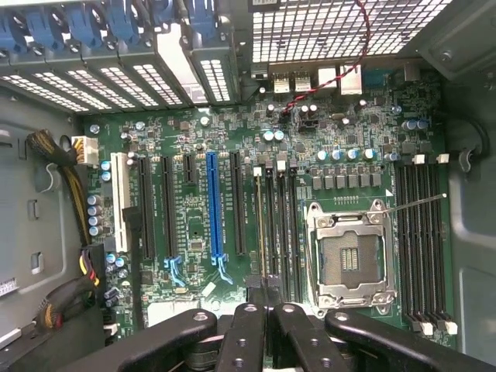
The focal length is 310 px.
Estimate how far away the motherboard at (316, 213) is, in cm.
27.8
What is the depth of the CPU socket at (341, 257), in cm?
27.9
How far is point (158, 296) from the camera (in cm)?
27.8
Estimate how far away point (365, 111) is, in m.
0.273
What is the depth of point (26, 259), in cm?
21.1
